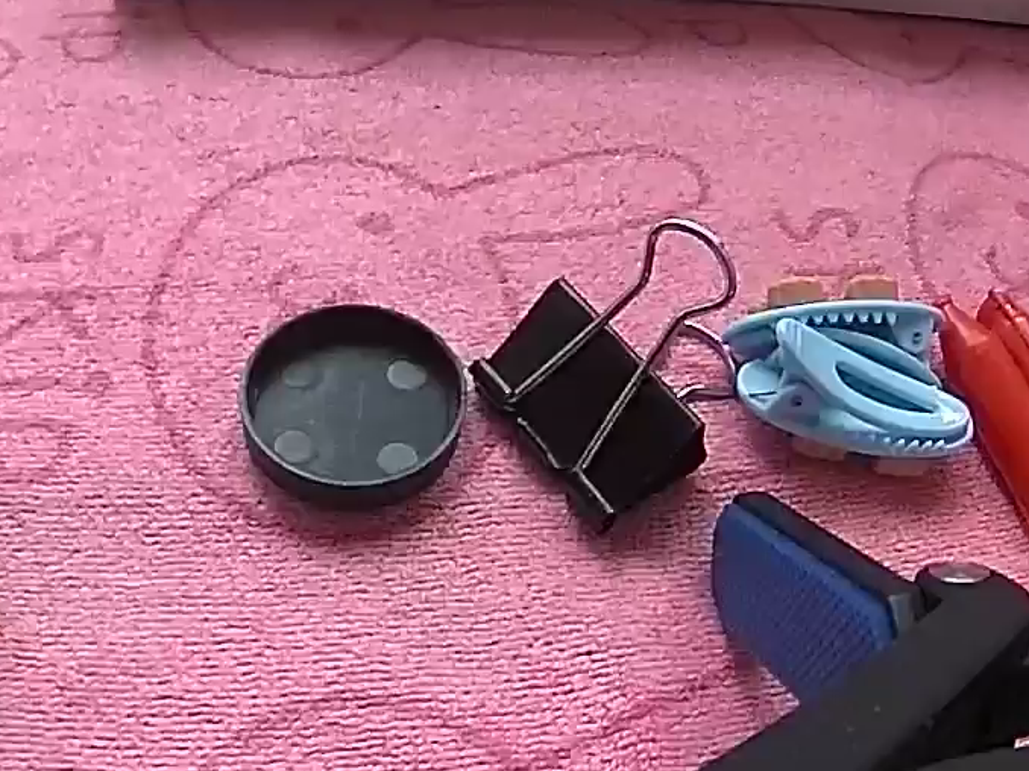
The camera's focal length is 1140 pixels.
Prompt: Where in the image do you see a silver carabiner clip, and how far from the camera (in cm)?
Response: No silver carabiner clip in view

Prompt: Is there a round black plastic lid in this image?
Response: Yes

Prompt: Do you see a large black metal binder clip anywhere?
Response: Yes

